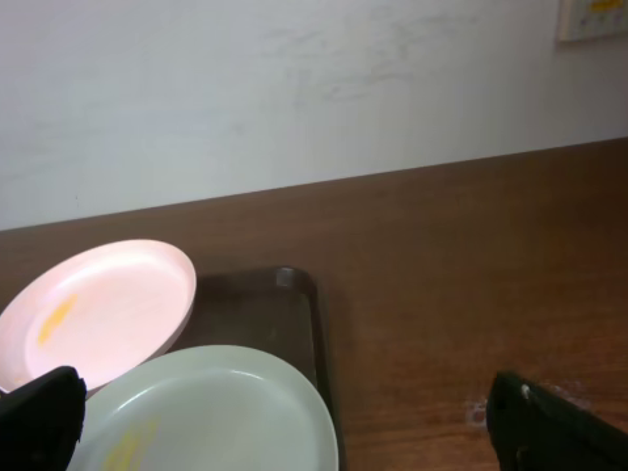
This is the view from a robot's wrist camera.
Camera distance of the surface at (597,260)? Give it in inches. The surface at (597,260) sits about 15.4 in away.
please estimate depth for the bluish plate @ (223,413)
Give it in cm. The bluish plate @ (223,413) sits about 28.6 cm away.
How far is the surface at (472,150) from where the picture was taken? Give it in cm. Close to 62.2 cm.
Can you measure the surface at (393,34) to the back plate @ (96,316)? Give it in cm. About 47.6 cm apart.
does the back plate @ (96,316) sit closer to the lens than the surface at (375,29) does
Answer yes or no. Yes.
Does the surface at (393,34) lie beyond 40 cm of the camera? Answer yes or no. Yes.
